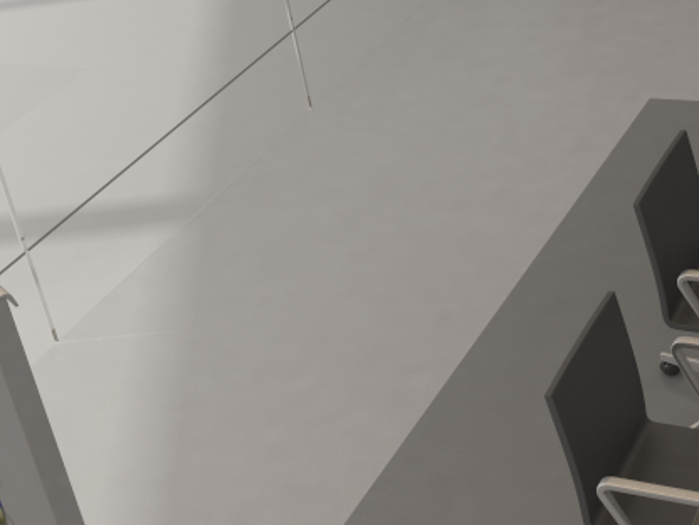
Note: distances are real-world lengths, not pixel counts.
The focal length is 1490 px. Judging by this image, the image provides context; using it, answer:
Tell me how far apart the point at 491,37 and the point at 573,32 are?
1.30 feet

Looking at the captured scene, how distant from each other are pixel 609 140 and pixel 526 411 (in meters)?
1.75

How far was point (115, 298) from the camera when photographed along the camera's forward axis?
5618 millimetres

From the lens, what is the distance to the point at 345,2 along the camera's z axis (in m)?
6.91

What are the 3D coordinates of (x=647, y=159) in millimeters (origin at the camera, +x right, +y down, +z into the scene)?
(1154, -401, 5751)

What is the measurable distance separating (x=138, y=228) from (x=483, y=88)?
1756 millimetres

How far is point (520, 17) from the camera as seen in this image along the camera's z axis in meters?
7.20

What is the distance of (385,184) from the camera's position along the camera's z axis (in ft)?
19.7

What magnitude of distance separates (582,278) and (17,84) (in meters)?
2.05

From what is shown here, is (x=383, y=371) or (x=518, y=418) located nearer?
(x=518, y=418)

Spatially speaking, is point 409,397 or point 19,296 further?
point 19,296

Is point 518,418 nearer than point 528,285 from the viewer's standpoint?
Yes

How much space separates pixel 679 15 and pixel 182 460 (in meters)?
3.46

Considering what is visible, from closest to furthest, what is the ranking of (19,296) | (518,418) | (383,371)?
1. (518,418)
2. (383,371)
3. (19,296)

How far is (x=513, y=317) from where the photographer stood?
5006 mm

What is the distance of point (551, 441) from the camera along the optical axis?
14.5ft

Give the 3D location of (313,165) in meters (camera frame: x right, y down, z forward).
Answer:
(-0.15, -0.41, 6.25)

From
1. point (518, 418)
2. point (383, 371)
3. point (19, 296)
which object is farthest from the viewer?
point (19, 296)

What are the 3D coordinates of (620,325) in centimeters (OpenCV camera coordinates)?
(65, 15, 360)

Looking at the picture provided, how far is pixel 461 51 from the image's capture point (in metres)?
6.98

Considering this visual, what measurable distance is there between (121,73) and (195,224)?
0.75 m

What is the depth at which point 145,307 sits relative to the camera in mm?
5524

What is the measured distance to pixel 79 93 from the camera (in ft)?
17.6
